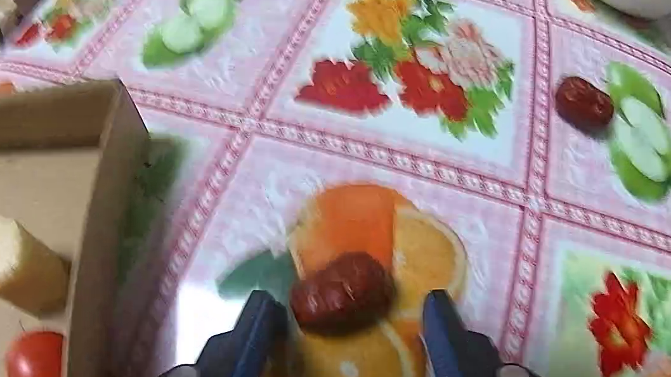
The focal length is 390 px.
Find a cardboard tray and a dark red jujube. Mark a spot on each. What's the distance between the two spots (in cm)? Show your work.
Cardboard tray: at (110, 177), depth ≈ 11.9 cm
Dark red jujube: at (343, 298), depth ≈ 11.2 cm
Offset in the image plane ≈ 9.0 cm
Depth offset = 11.9 − 11.2 = 0.7 cm
Straight-line distance = √(offset in the image plane² + depth offset²) = √(9.0² + 0.7²) = 9.0 cm
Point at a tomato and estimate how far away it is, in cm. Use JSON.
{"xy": [35, 371], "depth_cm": 8.3}
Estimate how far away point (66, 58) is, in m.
0.18
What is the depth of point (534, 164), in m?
0.15
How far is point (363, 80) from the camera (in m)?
0.17
